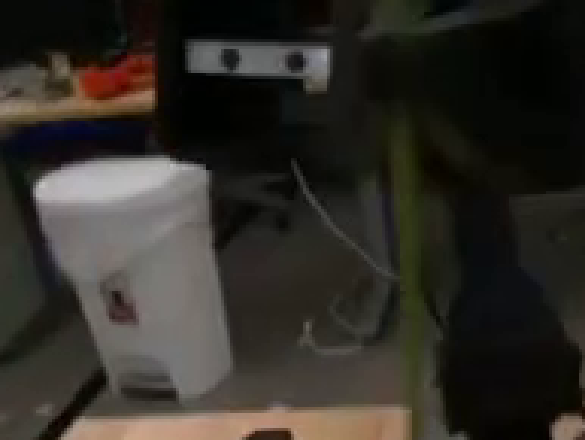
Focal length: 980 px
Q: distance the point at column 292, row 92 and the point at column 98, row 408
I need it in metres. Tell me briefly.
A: Roughly 2.43 metres.
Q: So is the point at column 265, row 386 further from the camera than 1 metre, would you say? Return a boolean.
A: true
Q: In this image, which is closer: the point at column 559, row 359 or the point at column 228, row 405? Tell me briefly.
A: The point at column 559, row 359.
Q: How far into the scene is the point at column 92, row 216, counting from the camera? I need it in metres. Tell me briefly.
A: Estimated at 2.44 metres.
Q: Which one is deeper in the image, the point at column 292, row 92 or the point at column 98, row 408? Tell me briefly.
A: The point at column 98, row 408, by depth.
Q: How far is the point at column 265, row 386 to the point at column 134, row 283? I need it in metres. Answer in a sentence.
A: They're about 0.41 metres apart.
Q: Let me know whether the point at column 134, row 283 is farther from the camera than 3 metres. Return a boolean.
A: false
